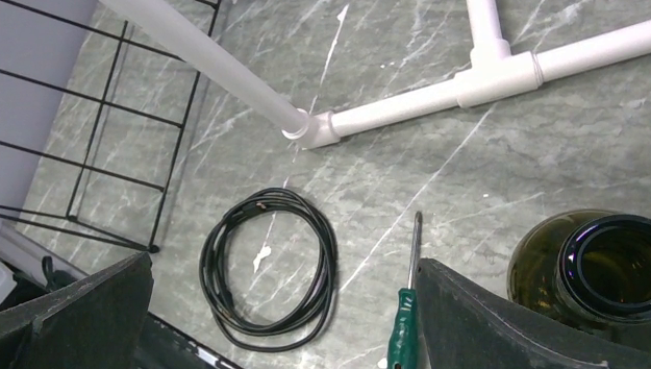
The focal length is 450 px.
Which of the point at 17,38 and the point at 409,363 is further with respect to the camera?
the point at 17,38

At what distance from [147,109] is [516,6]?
0.492 meters

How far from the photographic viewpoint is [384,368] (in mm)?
417

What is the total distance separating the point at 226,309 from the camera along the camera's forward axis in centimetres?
49.0

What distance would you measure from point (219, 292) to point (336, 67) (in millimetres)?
291

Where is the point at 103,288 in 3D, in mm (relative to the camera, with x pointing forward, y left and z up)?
(110, 57, -26)

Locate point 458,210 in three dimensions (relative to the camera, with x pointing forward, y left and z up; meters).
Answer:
(0.426, -0.123, -0.024)

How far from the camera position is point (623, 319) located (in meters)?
0.115

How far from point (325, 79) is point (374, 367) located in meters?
0.315

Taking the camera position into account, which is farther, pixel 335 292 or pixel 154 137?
pixel 154 137

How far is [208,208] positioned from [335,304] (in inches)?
8.22

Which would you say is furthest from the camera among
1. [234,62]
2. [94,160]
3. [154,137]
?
[94,160]

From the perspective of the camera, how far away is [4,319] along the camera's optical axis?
8.6cm

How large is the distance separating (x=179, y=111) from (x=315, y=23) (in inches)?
8.74

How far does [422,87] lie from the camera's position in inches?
18.57

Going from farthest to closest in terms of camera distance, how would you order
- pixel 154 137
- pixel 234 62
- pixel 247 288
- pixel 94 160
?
pixel 94 160
pixel 154 137
pixel 247 288
pixel 234 62

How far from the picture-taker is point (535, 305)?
0.204m

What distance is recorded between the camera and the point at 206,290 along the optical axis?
19.92 inches

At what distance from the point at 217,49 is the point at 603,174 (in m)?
0.326

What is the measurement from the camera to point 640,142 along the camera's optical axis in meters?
0.377

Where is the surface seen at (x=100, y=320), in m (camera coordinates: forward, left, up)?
(0.108, 0.057, -0.034)

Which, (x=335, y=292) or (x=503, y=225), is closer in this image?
(x=503, y=225)

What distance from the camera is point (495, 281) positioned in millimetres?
396
